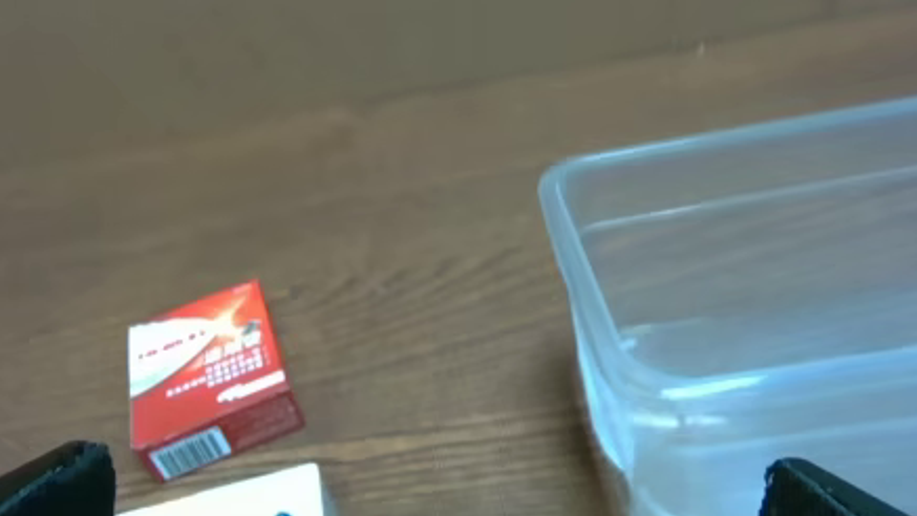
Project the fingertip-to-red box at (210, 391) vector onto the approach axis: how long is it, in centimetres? It's 17.8 cm.
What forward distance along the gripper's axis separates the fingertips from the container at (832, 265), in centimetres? Around 22.3 cm forward.
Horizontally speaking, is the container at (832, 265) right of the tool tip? Yes
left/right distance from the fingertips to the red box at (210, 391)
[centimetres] From here, 10.2 cm left.
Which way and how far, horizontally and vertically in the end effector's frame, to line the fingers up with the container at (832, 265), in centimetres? Shift 19.5 cm right and 8.4 cm down.
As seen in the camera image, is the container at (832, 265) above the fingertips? Yes.
